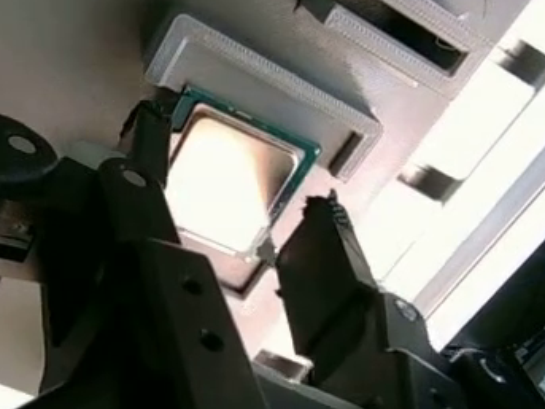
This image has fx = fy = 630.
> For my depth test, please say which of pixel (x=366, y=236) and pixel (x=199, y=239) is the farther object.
pixel (x=366, y=236)
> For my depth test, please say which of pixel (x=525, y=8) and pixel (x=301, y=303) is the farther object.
pixel (x=525, y=8)
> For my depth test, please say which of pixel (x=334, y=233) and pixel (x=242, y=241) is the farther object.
pixel (x=242, y=241)
